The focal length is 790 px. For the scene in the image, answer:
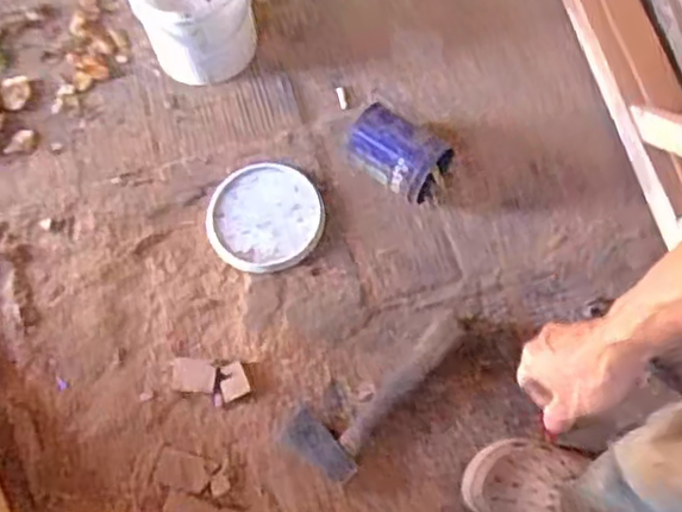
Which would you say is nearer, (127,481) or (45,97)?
(127,481)

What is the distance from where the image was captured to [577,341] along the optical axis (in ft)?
2.028

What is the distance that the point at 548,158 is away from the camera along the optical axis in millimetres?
1197

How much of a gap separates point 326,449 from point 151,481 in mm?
254

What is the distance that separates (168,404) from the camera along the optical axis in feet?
3.837

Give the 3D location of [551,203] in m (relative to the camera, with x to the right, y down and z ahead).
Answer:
(0.315, -0.080, 1.198)

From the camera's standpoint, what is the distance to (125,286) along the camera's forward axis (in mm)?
1226

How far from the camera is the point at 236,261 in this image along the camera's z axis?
3.965 feet

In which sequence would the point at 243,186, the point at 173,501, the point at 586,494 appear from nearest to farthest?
1. the point at 586,494
2. the point at 173,501
3. the point at 243,186

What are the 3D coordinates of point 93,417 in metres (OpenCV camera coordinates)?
(-0.366, 0.238, 1.165)

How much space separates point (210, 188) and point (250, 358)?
278 millimetres

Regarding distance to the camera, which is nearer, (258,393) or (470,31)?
(258,393)

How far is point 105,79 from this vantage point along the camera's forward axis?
1.310 metres

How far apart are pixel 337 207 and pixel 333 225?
0.028 m

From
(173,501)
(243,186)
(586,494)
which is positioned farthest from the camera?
(243,186)

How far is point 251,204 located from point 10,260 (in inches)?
15.35

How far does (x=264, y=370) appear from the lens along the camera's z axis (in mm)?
1176

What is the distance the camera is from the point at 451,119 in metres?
1.240

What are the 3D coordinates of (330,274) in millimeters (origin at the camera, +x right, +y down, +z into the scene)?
(-17, 28, 1217)

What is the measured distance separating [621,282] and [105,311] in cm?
78.2

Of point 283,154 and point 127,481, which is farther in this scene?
point 283,154

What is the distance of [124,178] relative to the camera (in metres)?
1.258

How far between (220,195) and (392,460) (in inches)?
18.80
